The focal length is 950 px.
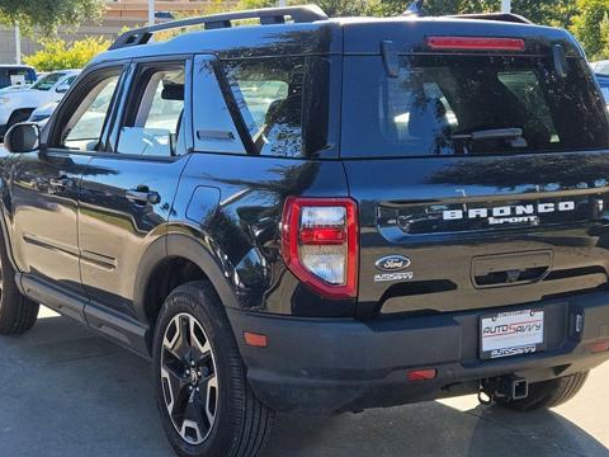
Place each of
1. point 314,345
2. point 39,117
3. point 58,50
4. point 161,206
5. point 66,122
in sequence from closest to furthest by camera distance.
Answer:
1. point 314,345
2. point 161,206
3. point 66,122
4. point 39,117
5. point 58,50

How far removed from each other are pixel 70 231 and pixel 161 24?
4.00 ft

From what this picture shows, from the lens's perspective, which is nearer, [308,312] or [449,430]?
[308,312]

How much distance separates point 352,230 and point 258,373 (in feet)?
2.28

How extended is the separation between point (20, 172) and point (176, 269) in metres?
1.85

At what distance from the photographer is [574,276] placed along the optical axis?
402 cm

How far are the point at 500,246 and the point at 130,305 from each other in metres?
1.85

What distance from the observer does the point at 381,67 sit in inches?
145

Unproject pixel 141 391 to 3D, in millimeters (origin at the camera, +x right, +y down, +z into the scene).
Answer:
(-892, 891, 5191)

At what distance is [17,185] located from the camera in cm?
580

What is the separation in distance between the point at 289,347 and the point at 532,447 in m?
1.54

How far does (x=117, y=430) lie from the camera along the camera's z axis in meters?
4.59

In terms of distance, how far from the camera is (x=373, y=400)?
3.64 metres

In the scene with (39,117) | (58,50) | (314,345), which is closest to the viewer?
(314,345)

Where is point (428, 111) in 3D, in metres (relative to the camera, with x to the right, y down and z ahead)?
(0.49, -0.47, 3.79)

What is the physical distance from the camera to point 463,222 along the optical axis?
3678 millimetres

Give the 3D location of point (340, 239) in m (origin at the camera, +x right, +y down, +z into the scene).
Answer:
(0.13, 0.04, 3.48)

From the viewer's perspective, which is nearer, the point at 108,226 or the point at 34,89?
the point at 108,226

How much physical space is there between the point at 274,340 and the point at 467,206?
2.97 feet

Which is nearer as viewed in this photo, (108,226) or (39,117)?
(108,226)

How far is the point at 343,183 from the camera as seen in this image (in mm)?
3488

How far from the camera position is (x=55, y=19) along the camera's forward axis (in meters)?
27.0

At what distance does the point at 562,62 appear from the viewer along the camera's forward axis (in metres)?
4.24
